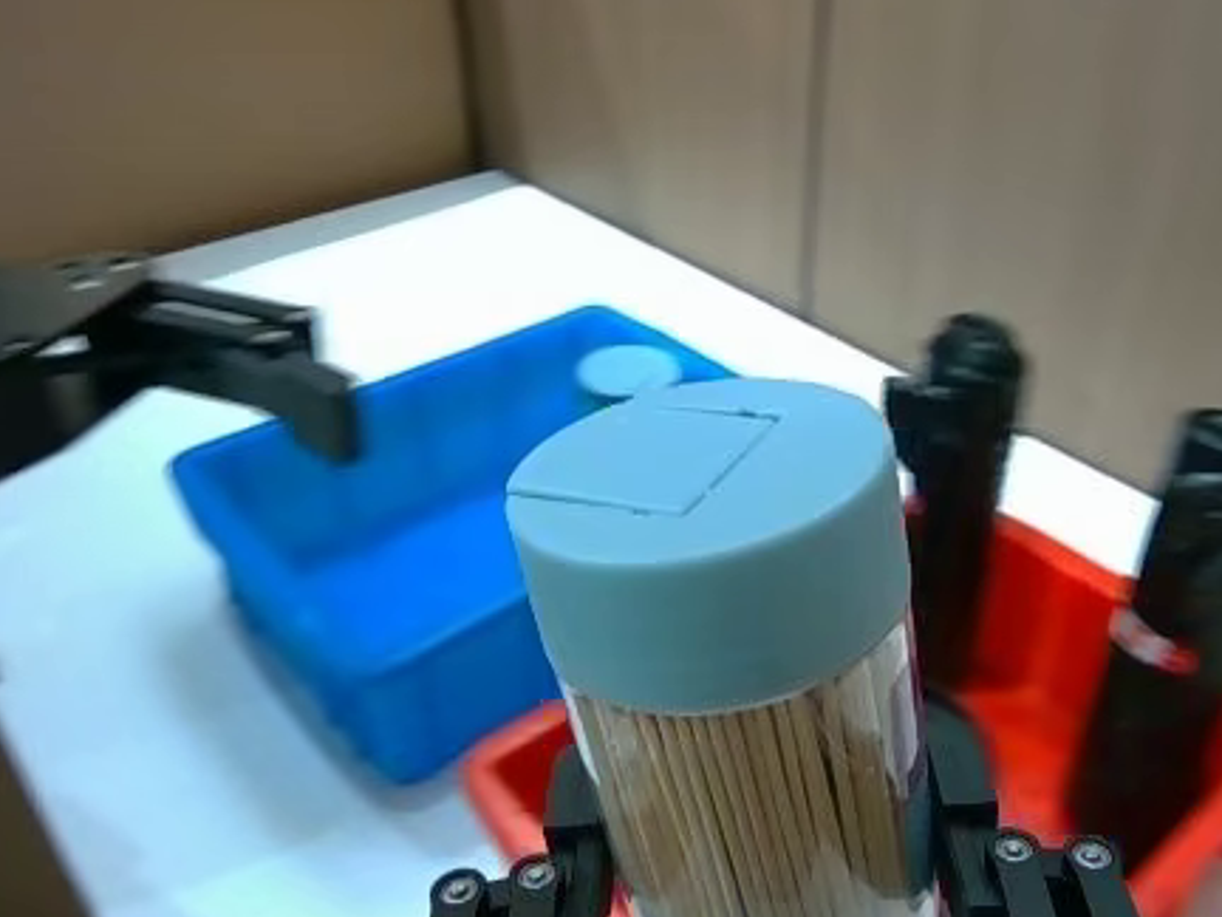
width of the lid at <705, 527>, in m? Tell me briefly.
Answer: 0.042 m
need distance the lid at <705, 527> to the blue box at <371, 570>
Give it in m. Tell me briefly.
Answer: Looks like 0.444 m.
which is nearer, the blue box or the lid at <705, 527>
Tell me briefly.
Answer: The lid is the nearer one.
